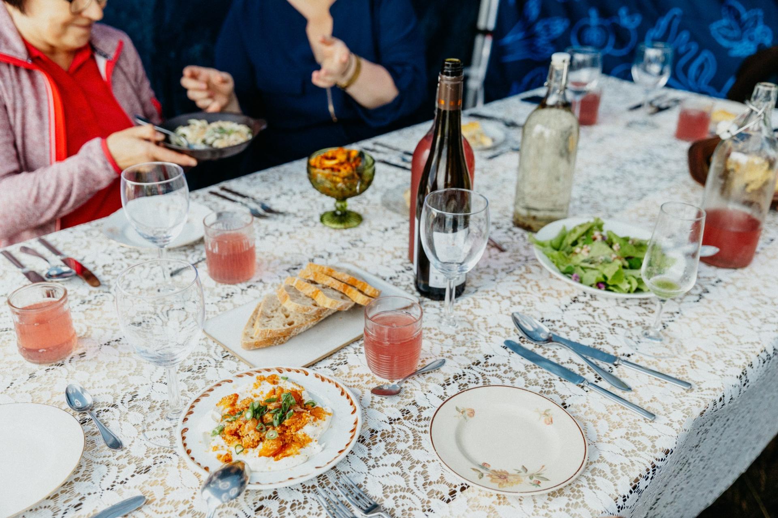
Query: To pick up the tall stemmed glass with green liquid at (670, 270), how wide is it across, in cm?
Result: 6.9 cm
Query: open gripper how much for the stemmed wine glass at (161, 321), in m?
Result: 0.090 m
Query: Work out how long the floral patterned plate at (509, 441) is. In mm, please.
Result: 173 mm
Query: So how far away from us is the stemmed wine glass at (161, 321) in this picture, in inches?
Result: 38.5 in
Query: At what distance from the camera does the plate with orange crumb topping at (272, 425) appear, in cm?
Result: 99.2 cm
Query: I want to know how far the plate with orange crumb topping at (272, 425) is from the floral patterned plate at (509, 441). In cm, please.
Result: 25.8 cm
